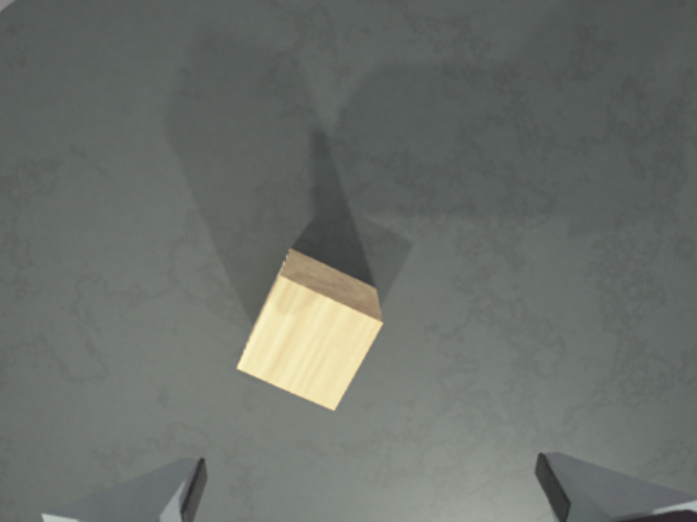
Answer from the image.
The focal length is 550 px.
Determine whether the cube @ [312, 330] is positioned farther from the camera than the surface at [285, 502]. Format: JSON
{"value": false}

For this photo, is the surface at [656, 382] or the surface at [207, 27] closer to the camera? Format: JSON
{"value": "surface at [207, 27]"}

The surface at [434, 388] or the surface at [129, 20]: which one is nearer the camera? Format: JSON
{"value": "surface at [129, 20]"}

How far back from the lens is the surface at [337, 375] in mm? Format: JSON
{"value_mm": 204}

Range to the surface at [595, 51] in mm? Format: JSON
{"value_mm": 212}

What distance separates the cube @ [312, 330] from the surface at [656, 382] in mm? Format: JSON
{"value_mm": 188}

